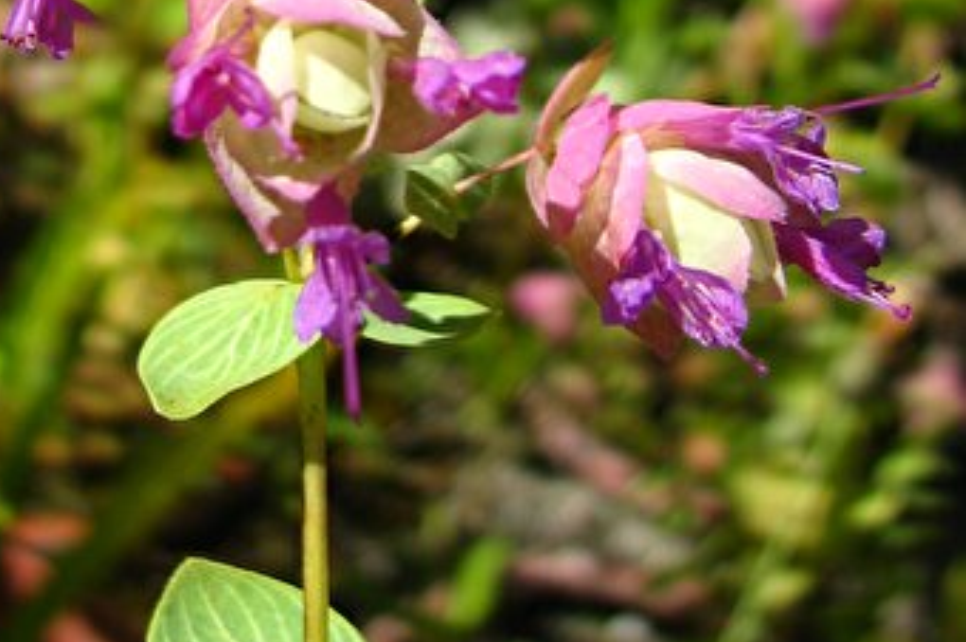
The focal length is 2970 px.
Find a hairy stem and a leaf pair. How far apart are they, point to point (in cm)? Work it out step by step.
Hairy stem: pixel (311, 367), depth ≈ 21.2 cm
Leaf pair: pixel (262, 339), depth ≈ 21.1 cm
Offset in the image plane ≈ 0.4 cm
Depth offset = 21.2 - 21.1 = 0.1 cm
Straight-line distance = √(offset in the image plane² + depth offset²) = √(0.4² + 0.1²) = 0.4 cm
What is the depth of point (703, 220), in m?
0.199
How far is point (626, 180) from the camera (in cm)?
19.9
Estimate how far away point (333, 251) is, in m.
0.188
